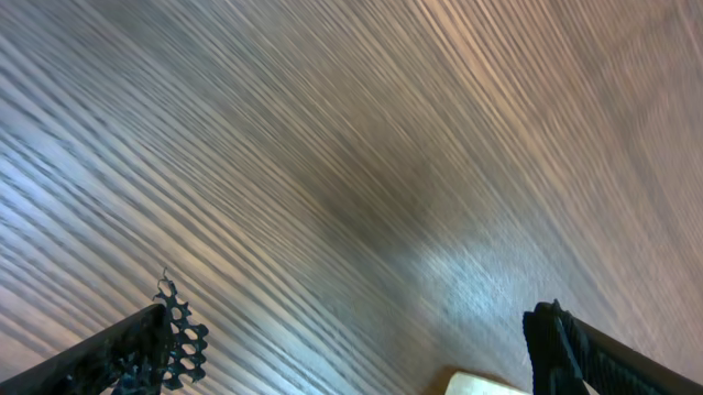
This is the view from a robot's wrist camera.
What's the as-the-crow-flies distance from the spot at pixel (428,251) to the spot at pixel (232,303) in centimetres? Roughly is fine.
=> ~10 cm
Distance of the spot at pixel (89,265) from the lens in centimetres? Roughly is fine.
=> ~15 cm
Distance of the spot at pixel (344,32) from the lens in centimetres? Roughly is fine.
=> ~14 cm
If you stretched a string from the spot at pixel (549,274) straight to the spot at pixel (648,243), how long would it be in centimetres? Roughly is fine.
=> ~7 cm
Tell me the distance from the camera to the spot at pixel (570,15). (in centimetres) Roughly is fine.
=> ~16 cm
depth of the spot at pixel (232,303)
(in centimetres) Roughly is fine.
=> ~17 cm
